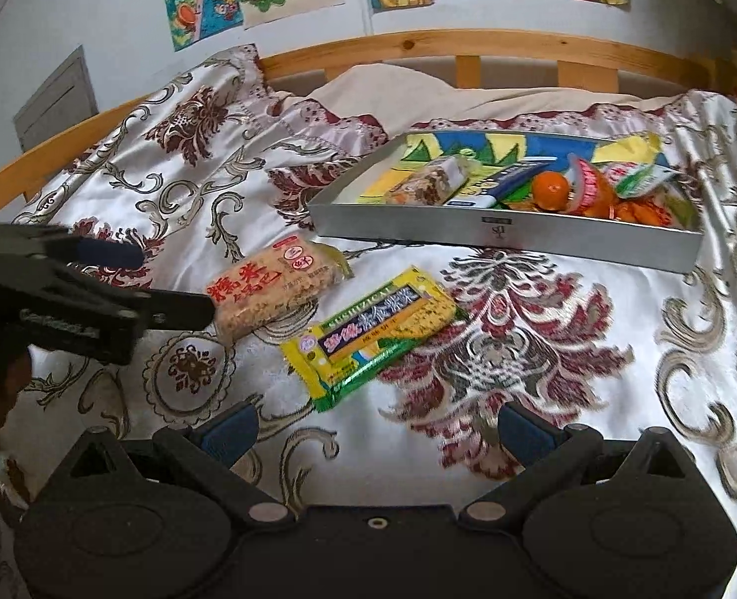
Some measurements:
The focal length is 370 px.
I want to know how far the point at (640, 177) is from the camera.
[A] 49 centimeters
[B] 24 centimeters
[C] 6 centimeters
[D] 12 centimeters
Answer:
B
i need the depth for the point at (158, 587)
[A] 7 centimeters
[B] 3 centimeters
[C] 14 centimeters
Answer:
B
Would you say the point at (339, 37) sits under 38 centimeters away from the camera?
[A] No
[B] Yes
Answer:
A
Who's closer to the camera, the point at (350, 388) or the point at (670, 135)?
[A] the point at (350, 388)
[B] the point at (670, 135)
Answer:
A
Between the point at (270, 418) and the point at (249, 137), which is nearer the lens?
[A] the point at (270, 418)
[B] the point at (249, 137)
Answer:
A
